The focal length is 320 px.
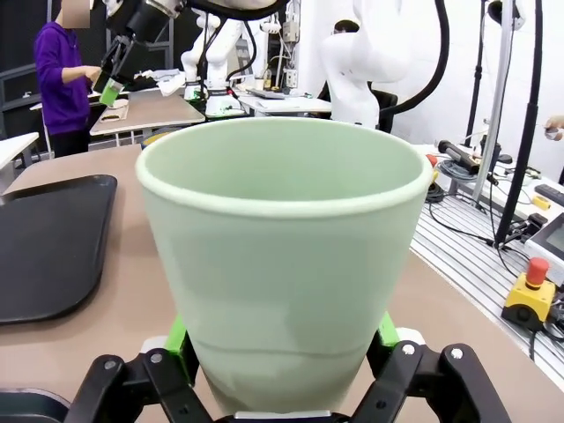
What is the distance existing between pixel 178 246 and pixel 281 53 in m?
4.402

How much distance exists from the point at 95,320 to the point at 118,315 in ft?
0.071

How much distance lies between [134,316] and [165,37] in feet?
14.885

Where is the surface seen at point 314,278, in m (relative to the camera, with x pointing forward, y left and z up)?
(0.066, -0.007, -0.013)

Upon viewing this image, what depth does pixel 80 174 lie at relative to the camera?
1.757 ft

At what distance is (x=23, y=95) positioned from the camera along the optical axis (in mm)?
3126

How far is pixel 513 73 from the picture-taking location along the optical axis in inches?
64.07

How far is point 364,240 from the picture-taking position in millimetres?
64

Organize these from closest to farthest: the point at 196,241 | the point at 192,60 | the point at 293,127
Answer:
the point at 196,241 < the point at 293,127 < the point at 192,60

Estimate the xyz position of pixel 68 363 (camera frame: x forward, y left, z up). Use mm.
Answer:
(185, 160, -110)

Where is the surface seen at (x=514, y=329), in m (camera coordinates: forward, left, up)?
(0.395, -0.377, -0.180)

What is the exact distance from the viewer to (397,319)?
0.806ft

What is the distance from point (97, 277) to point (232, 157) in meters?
0.228

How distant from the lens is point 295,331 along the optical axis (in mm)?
75

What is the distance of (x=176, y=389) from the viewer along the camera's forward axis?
0.264ft

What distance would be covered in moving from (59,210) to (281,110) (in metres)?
1.496

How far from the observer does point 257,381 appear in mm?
90

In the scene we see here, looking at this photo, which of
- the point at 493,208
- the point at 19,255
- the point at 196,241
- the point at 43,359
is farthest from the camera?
the point at 493,208

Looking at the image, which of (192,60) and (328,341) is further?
(192,60)

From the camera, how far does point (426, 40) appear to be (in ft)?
7.969

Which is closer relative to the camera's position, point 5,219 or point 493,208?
point 5,219

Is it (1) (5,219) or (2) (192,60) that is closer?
(1) (5,219)

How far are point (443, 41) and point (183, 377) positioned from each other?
0.732m
